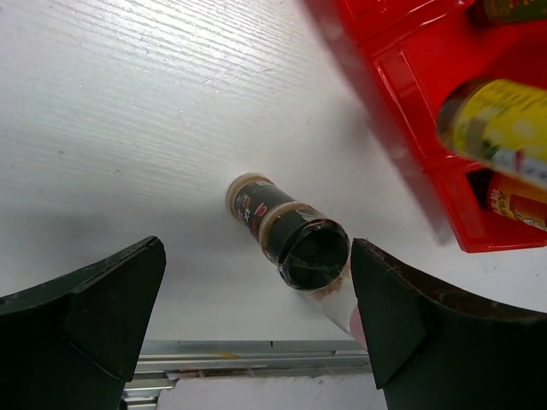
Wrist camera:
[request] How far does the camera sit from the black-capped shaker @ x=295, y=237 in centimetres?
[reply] roughly 16.6 cm
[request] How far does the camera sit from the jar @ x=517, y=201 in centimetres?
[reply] roughly 27.3 cm
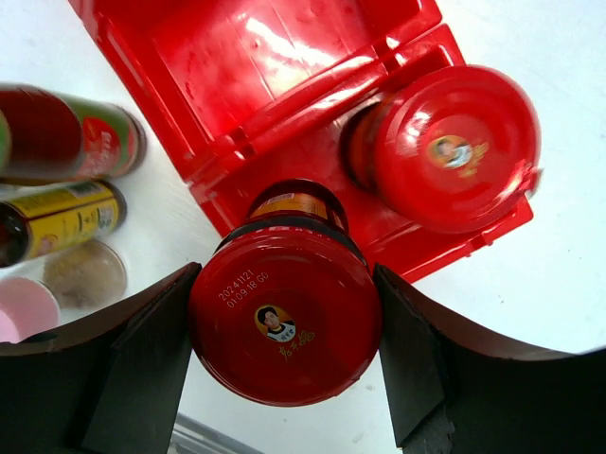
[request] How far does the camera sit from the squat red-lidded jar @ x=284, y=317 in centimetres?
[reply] roughly 11.7 cm
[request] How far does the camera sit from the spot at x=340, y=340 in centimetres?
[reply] roughly 11.8 cm
